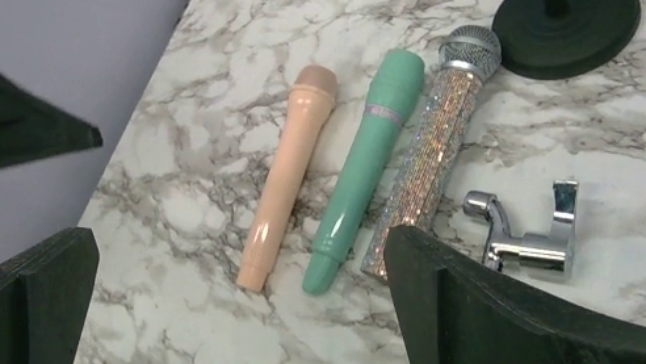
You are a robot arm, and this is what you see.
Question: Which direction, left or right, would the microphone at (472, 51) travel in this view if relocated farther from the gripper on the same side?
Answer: Right

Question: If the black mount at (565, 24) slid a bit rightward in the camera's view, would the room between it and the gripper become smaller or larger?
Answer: Larger

